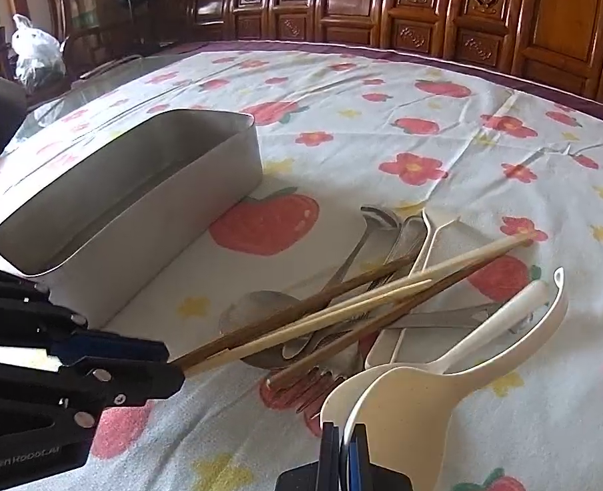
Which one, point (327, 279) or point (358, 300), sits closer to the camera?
point (358, 300)

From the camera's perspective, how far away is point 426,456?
0.426ft

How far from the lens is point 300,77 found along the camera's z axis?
58.5 cm

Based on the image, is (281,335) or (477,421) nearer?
(477,421)

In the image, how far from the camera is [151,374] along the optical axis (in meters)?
0.158

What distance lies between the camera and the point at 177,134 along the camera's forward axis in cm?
37.1

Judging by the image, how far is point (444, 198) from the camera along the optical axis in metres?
0.303

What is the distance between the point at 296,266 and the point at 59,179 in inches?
8.23

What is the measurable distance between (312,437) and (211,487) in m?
0.050

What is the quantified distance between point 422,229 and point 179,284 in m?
0.163

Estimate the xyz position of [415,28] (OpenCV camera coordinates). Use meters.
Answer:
(0.337, -0.724, 1.170)

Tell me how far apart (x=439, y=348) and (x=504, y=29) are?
1197mm

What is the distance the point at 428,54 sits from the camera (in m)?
1.186

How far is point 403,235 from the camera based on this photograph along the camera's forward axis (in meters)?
0.268

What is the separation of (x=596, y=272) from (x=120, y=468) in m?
0.311

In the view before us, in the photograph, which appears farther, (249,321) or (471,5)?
(471,5)

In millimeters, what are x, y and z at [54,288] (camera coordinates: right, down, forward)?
(-136, 16, 197)

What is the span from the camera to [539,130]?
0.420 meters

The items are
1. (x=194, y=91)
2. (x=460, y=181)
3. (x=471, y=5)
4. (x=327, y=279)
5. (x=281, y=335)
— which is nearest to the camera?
(x=281, y=335)

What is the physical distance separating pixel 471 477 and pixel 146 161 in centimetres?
35.6

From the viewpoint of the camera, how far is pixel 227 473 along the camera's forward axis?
0.155 m

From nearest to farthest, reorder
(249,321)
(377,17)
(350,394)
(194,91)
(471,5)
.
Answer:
(350,394)
(249,321)
(194,91)
(471,5)
(377,17)

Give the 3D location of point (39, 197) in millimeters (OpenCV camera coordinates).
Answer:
(-206, -49, 277)
